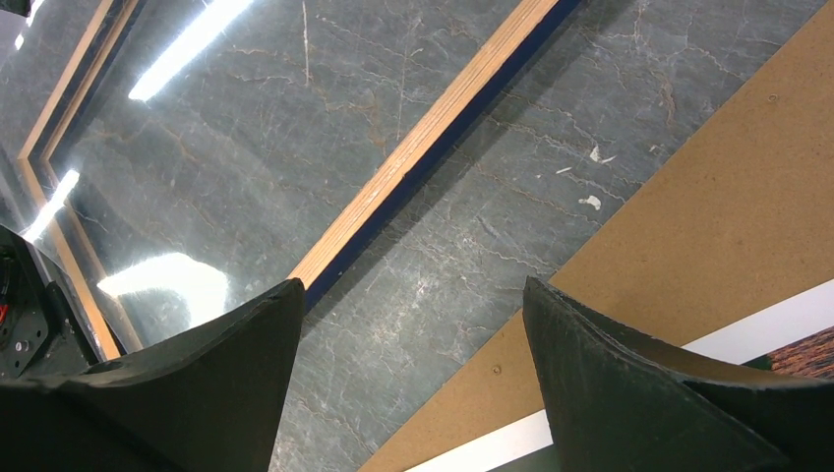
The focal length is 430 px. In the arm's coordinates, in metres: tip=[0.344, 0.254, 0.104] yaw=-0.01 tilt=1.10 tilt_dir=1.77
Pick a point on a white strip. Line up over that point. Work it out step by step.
White strip: at (801, 315)
Where the gripper would land: (478, 295)
Error right in the picture ≈ 0.139 m
Error up in the picture ≈ -0.011 m
Picture right, in the arm's axes = (cos(yaw), sin(yaw)) = (cos(-0.01), sin(-0.01)) = (1.000, -0.010)
Picture up, in the arm's axes = (-sin(yaw), cos(yaw)) = (0.010, 1.000)
Move = error right × picture right + error up × picture up = 0.139 × (1.000, -0.010) + (-0.011) × (0.010, 1.000) = (0.139, -0.012) m
New position = tip + move = (0.344, 0.254) + (0.139, -0.012) = (0.483, 0.242) m
Distance to move = √(0.139² + (-0.012)²) = 0.140 m
Lined up before moving (within 0.02 m)? 0.140 ≥ 0.02, so no
